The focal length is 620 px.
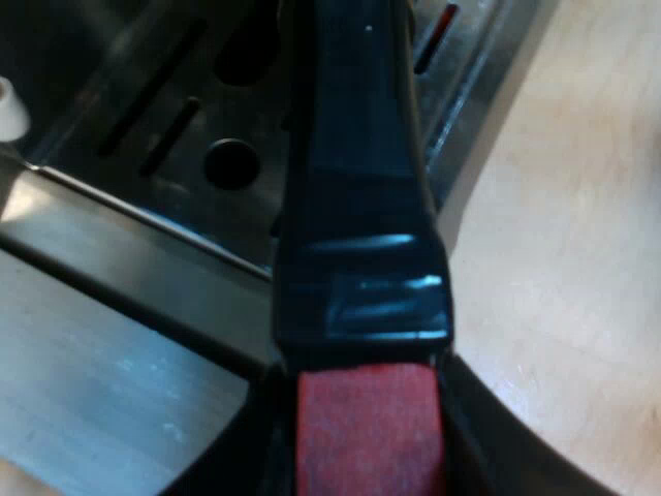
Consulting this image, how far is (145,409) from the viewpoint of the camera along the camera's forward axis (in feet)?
0.59

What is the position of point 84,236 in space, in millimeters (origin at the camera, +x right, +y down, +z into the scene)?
(-80, -9, 199)

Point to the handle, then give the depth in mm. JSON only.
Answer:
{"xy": [356, 207], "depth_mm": 95}

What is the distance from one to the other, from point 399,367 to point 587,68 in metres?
0.26

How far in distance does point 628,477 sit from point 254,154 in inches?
6.81

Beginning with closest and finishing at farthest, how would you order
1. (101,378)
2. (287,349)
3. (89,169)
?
(287,349), (101,378), (89,169)

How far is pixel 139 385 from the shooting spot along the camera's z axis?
0.597 feet

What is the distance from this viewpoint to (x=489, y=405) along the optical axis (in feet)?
0.31

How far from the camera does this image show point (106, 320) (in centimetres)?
18.9

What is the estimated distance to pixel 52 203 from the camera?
20.3 centimetres

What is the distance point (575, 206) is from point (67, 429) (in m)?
0.21

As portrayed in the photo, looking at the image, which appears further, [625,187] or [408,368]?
[625,187]

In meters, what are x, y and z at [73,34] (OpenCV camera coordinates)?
(-0.086, -0.074, 0.205)

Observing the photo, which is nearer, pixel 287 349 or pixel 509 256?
pixel 287 349

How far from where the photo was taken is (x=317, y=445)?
84 millimetres

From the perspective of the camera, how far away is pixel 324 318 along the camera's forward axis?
8.7 cm

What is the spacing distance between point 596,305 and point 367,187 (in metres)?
0.18

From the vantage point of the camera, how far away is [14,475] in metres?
0.22
